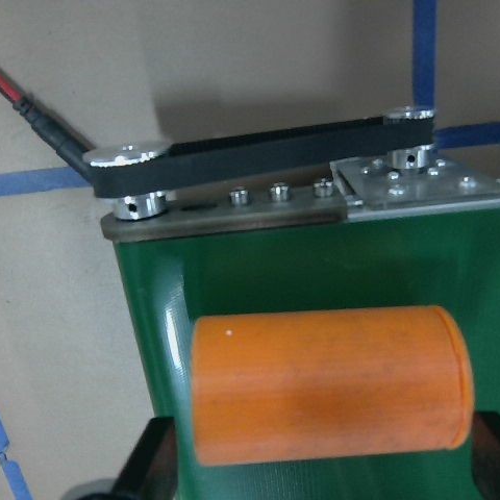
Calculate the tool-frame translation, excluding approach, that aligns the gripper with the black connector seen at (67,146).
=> 4.1 inches to the left; 3.8 inches up.
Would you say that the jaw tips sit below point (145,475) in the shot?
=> No.
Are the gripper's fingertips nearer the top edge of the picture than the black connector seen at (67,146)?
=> No.
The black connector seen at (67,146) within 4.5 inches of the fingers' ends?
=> No.
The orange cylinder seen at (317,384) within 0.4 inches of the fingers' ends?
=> No.
